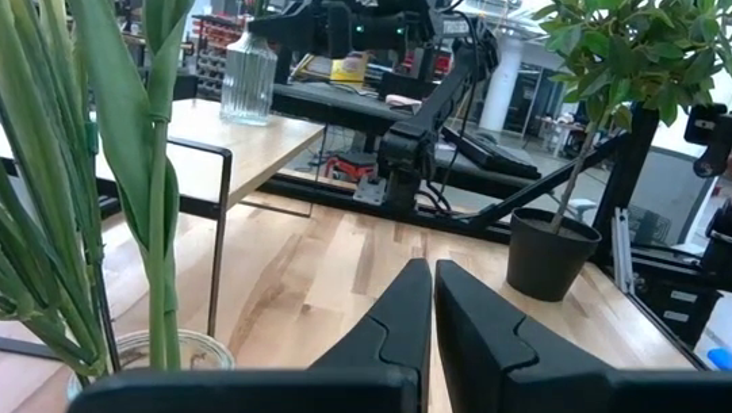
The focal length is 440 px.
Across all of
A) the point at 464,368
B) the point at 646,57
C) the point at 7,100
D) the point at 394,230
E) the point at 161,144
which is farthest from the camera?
the point at 394,230

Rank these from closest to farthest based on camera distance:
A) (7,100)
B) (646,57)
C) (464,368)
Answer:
(464,368) < (7,100) < (646,57)

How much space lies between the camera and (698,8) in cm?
52.1

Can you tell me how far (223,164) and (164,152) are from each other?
0.124 m

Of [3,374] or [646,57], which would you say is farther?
[646,57]

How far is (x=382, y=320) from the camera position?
0.073 metres

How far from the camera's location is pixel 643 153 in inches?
27.26

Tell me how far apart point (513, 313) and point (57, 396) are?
0.974 ft

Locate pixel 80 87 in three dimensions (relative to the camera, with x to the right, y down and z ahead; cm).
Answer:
(-9.1, -3.8, 14.4)

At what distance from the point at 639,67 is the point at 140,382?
65.7 centimetres

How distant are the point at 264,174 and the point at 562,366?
389 mm

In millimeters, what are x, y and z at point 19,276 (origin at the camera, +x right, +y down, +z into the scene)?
(-81, 16, 107)

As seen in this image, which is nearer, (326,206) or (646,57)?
(646,57)

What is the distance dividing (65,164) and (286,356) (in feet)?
1.026

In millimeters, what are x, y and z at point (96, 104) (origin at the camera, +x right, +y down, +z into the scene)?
(-89, -34, 150)

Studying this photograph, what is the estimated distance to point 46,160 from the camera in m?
0.120

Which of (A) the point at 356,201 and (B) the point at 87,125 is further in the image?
(A) the point at 356,201

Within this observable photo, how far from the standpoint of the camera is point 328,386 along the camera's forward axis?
35 mm

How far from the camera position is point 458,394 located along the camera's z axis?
0.267 ft

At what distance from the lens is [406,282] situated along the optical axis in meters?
0.091

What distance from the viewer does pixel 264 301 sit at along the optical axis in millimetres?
481

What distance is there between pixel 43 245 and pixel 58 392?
0.692 ft

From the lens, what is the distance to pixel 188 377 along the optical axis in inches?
1.42
